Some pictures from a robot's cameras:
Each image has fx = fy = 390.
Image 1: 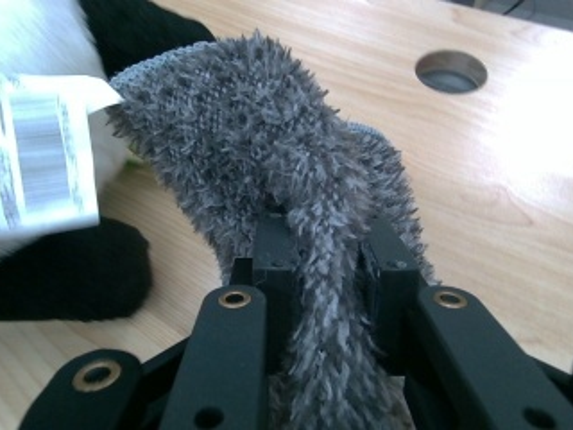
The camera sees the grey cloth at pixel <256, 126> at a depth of 10 centimeters.
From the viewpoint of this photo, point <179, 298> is 20 centimeters away.
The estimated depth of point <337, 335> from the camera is 8 centimeters.
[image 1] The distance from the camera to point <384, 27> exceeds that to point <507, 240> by 11 centimeters.
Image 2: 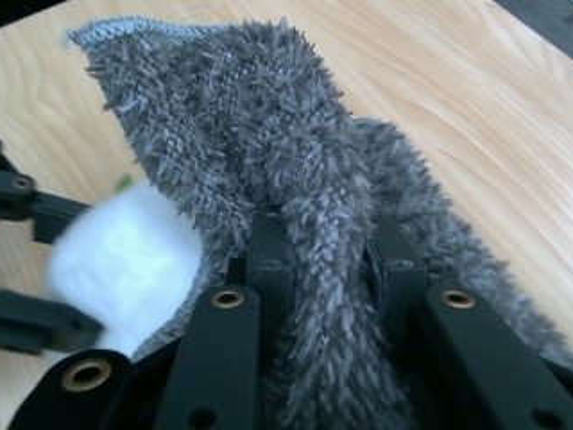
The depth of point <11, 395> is 20 centimeters.
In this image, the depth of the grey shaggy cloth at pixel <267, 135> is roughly 10 centimeters.
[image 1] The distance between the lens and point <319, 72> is 29 centimeters.
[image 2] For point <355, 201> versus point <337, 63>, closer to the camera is point <355, 201>.
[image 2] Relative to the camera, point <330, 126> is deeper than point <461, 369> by 4 centimeters.
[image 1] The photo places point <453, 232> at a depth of 21 centimeters.
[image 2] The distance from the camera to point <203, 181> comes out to 10 centimeters.
